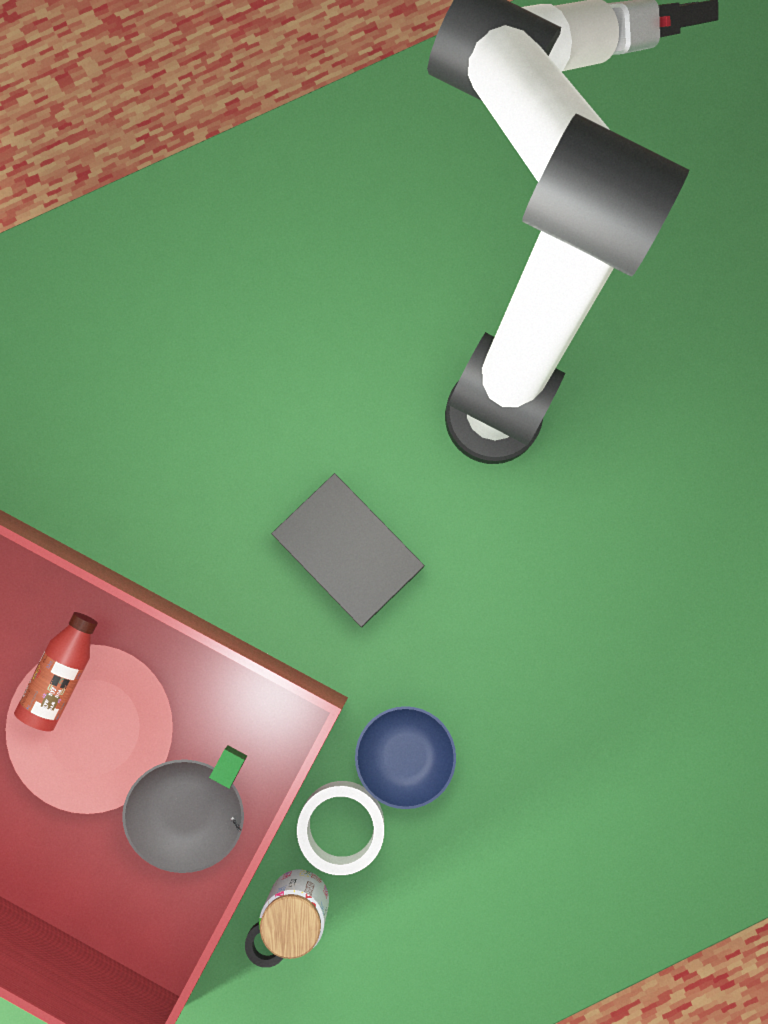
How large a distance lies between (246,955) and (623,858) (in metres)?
0.45

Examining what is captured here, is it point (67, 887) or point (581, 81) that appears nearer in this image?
point (67, 887)

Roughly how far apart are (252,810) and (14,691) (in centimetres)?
31.6

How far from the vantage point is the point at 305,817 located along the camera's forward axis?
132.1 centimetres

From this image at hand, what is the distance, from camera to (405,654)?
1.39 meters

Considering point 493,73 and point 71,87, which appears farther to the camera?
point 71,87

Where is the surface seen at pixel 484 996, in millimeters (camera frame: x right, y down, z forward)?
(116, 560, 1346)

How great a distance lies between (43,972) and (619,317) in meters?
0.99

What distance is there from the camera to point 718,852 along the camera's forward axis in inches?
53.66

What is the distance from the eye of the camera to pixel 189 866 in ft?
4.40

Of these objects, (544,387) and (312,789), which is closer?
(544,387)

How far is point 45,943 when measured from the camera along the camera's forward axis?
1292 mm

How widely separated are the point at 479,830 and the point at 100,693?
1.557 feet

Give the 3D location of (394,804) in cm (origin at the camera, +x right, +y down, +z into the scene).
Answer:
(1.2, 33.7, 134.1)

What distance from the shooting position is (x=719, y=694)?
138.2 centimetres

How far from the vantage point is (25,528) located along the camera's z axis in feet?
4.33

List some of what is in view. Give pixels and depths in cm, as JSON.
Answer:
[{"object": "box", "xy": [348, 550], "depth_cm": 135.0}, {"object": "bowl", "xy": [182, 817], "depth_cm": 135.6}]

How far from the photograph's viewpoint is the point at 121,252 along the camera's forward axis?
1.44m
